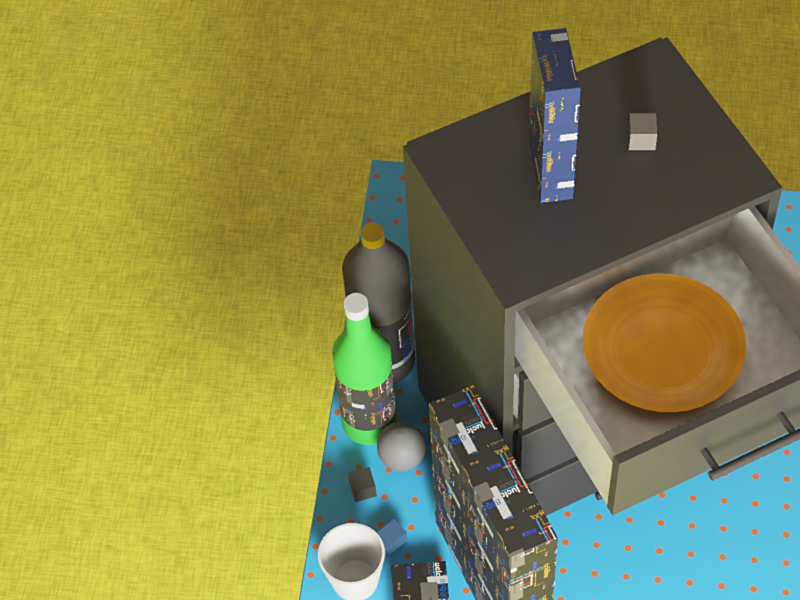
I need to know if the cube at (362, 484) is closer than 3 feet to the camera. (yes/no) no
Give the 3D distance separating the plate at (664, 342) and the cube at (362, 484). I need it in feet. 2 feet
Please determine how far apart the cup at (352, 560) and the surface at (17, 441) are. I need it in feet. 3 feet
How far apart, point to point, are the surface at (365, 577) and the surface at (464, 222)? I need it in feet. 2 feet
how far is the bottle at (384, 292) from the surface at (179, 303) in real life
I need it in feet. 4 feet
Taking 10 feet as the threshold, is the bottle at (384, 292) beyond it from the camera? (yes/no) no
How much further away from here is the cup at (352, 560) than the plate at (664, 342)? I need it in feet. 1 foot
